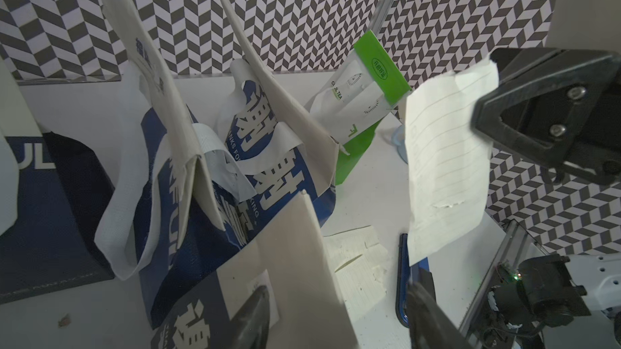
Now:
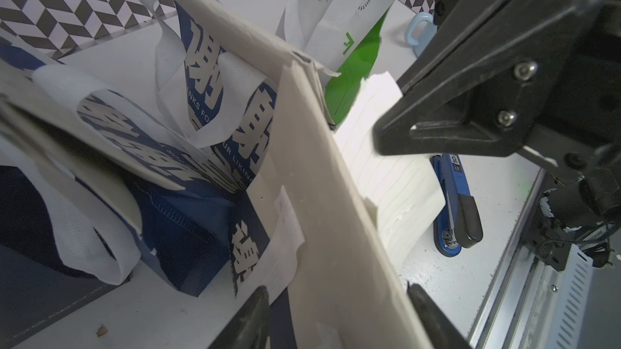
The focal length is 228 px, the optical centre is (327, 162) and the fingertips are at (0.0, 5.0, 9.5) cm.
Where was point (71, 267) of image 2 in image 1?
[97, 247]
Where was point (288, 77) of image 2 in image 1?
[318, 148]
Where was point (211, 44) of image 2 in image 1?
[262, 110]
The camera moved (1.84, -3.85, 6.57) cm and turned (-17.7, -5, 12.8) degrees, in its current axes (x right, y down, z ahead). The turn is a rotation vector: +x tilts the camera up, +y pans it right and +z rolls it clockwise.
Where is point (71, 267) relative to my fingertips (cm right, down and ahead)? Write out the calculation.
In image 1: (97, 247)
Lens distortion: small
With the camera's turn undone = (97, 247) rotated by (17.7, 5, -12.8) degrees = (164, 209)
Parallax in x = 164 - 71 = 93 px
Pixels from centre = 164 - 327 = -163 px
Depth = (focal length * move right - pixels from centre * move ahead) / parallax = (228 * 1.84 - (-163) * 6.57) / 93 = (419.52 - (-1070.91)) / 93 = 1490.43 / 93 = 16.0 cm
Right of the camera: about -18.2 cm
Down from the camera: about 6.9 cm
From the fingertips = (right, down, depth) - fingertips = (-18.2, 6.9, 16.0) - (0.0, 5.0, 9.5) = (-18.2, 1.9, 6.5) cm
Between the fingers? no
